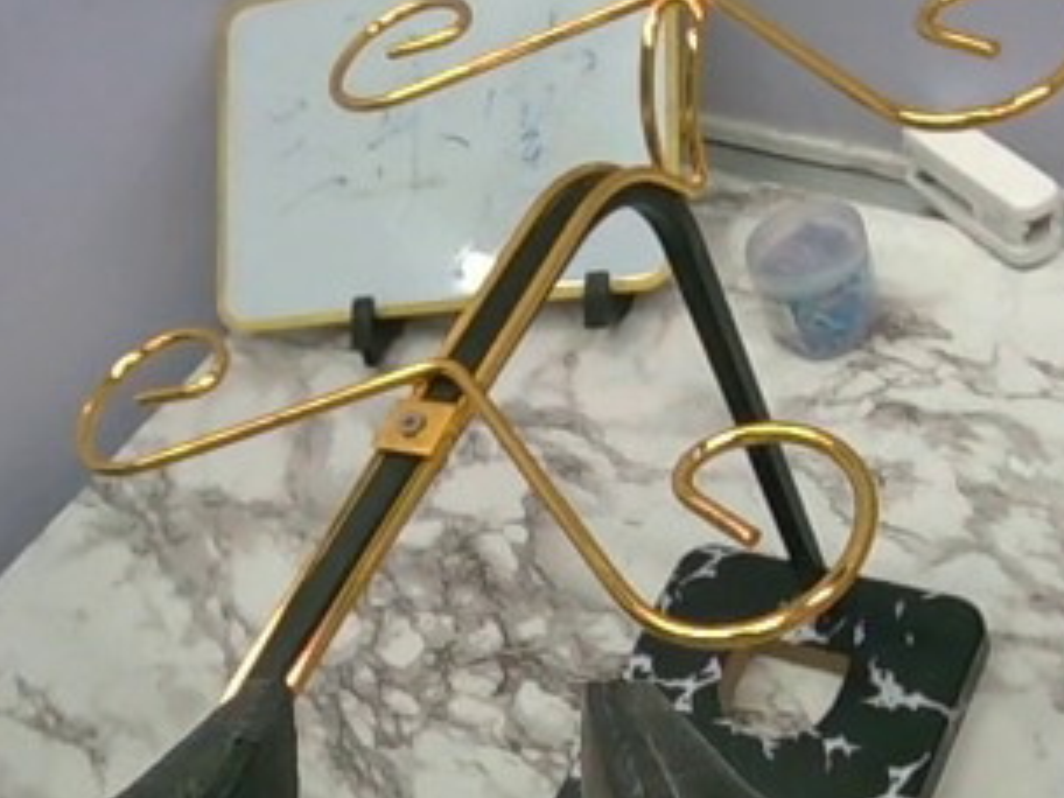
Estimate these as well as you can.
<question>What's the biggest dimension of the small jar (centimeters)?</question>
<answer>Somewhere around 7.9 centimeters.</answer>
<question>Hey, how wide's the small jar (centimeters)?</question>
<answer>Just about 5.3 centimeters.</answer>
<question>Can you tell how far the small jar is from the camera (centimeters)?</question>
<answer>Around 68.6 centimeters.</answer>
